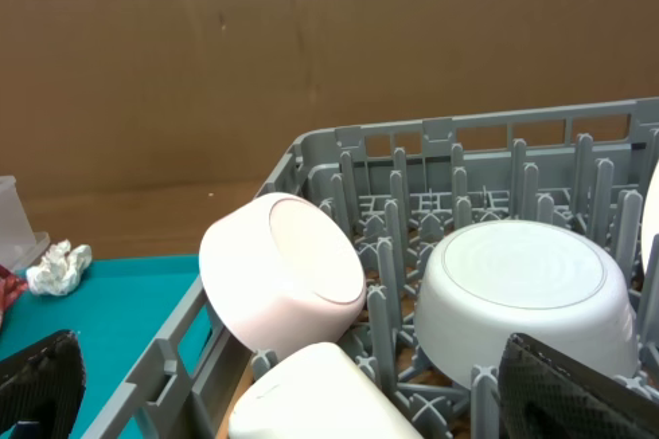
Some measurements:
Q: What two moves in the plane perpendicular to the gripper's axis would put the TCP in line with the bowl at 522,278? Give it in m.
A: 0.121 to the right, then 0.062 down
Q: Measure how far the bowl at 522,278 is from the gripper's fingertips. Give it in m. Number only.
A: 0.180
